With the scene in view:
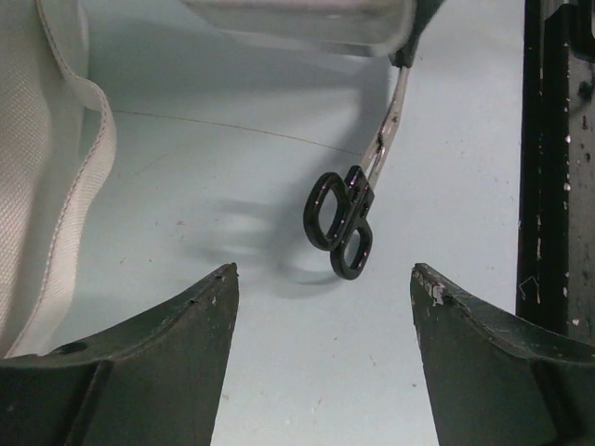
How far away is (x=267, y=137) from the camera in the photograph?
21.7 cm

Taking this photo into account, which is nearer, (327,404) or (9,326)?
(9,326)

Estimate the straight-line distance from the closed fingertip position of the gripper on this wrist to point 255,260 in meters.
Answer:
0.066

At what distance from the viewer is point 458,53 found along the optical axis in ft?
0.803

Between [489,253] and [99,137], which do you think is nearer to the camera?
[99,137]

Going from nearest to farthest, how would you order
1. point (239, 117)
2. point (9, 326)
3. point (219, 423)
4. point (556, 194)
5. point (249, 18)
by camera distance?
point (249, 18) → point (9, 326) → point (219, 423) → point (239, 117) → point (556, 194)

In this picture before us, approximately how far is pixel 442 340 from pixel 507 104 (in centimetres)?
20.0

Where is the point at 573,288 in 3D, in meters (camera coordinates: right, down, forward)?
(0.168, 0.040, 0.231)

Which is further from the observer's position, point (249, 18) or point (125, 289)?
point (125, 289)

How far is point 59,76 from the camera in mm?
165

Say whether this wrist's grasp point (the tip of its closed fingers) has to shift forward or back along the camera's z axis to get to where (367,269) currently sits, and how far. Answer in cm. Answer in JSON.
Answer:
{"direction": "forward", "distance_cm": 6.6}

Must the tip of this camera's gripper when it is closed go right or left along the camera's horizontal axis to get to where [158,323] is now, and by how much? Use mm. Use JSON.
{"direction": "left", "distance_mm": 41}

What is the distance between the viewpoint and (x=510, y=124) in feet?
0.798

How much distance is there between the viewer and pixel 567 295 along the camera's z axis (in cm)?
22.9

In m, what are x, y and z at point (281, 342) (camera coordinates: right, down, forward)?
(-0.008, 0.060, 0.203)

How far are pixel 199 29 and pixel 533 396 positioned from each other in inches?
8.92

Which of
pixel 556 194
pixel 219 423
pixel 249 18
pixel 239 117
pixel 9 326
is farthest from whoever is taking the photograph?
pixel 556 194

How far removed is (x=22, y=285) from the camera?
0.145 meters

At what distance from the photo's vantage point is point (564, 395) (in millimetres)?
50

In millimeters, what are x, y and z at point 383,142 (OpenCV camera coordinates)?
(50, -46, 226)

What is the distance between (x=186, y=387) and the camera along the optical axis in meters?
0.096

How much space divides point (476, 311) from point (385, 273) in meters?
0.124

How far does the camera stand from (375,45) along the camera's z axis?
76 mm

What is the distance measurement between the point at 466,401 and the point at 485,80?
0.724 feet

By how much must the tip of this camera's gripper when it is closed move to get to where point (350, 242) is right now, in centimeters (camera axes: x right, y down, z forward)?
(1.8, -0.9, 5.7)

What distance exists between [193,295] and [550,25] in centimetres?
30.0
